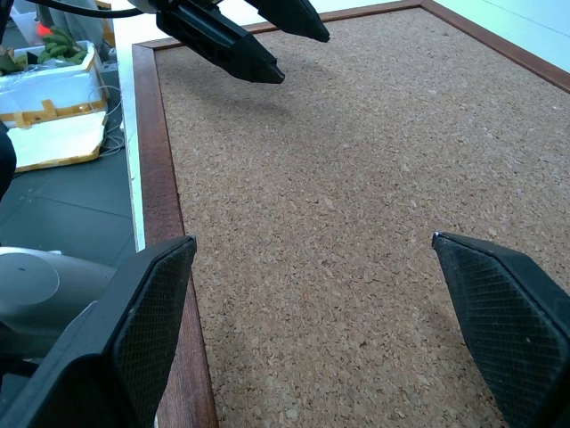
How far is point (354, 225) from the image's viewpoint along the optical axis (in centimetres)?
14.5

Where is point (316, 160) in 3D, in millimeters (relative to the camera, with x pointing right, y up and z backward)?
(18, 27, -175)

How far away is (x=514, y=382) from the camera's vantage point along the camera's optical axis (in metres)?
0.07

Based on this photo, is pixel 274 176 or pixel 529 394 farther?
pixel 274 176

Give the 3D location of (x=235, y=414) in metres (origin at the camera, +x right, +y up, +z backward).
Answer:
(-0.013, -0.058, -0.102)

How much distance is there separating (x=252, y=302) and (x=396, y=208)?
75 mm

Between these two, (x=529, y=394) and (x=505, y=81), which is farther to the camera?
(x=505, y=81)

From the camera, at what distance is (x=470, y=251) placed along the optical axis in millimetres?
86

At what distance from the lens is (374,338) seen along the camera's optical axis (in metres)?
0.12

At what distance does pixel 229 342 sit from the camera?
115 mm

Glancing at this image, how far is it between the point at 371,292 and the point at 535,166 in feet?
0.38

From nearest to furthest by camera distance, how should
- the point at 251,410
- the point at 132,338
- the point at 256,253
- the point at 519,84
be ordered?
the point at 132,338 < the point at 251,410 < the point at 256,253 < the point at 519,84

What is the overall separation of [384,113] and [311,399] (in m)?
0.17

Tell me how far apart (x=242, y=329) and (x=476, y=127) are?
170 millimetres

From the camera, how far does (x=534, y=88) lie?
0.726 feet

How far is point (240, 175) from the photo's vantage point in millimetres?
169

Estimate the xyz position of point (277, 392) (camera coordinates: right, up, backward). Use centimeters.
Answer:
(-0.1, -5.4, -10.6)

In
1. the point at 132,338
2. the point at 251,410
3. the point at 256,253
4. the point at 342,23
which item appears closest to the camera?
the point at 132,338

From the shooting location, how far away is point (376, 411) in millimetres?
102

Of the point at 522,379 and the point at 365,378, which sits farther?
the point at 365,378

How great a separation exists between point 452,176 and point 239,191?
0.340 ft

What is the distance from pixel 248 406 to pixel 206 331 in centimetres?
2.7

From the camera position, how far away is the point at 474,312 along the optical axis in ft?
0.27
